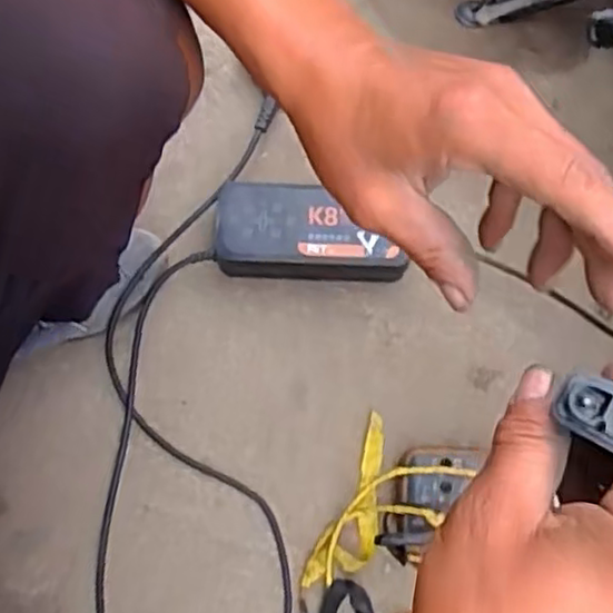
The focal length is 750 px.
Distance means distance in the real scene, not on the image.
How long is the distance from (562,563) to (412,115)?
15.1 centimetres

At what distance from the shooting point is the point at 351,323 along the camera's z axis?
0.697 meters

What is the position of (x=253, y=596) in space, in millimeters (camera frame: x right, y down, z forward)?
(-44, 237, 640)

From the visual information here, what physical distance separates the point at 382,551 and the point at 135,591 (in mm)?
207

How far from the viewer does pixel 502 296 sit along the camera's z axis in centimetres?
69.2

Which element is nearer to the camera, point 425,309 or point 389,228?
point 389,228

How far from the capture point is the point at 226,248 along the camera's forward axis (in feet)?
2.155

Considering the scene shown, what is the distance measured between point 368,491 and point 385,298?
0.173m

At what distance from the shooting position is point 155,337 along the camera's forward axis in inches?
26.94

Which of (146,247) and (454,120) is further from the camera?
(146,247)

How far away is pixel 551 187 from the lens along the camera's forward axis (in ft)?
0.843

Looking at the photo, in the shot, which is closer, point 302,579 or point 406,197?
point 406,197

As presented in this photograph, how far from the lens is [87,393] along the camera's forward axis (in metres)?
0.673

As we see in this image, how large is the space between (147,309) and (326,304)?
164mm

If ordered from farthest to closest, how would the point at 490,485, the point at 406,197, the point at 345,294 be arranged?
the point at 345,294 → the point at 406,197 → the point at 490,485

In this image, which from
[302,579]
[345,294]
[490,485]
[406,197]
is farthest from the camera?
[345,294]

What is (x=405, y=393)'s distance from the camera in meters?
0.682

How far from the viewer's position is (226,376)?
68.4 centimetres

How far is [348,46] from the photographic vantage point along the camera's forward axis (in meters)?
0.292

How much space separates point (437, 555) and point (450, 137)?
0.458ft

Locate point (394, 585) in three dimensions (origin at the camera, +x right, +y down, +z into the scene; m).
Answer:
(0.072, 0.229, 0.642)

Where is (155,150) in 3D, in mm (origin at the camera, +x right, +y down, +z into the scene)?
(-70, -72, 341)

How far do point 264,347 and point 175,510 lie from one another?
0.517 feet
